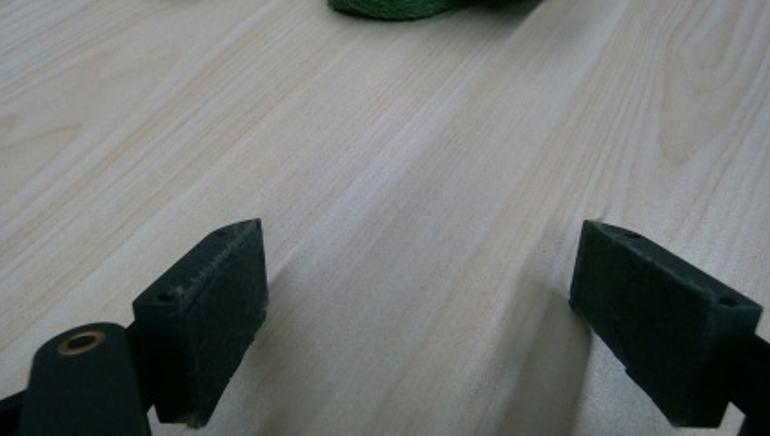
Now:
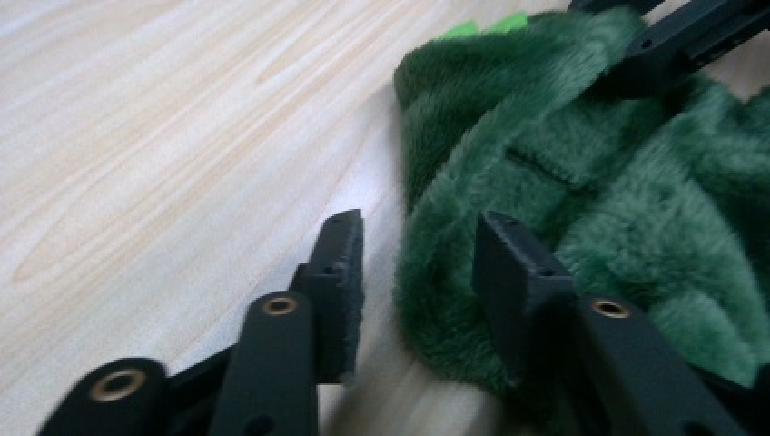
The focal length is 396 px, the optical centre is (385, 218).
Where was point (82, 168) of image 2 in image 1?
out of view
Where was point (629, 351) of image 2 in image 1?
on the gripper
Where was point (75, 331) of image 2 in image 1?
out of view
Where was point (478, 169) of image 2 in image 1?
out of view
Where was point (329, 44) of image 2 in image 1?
out of view
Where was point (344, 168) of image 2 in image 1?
out of view
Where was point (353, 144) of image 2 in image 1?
out of view
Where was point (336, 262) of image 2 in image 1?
on the gripper
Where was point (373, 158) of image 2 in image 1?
out of view
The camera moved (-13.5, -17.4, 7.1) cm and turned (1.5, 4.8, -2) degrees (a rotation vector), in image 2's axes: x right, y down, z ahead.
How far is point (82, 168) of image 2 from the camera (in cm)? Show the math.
Match in image 1: out of view, so can't triangulate
Estimated depth ≈ 13.0 cm
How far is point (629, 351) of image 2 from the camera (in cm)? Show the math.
Match in image 1: it moves with the camera, so can't triangulate
Estimated depth ≈ 5.6 cm
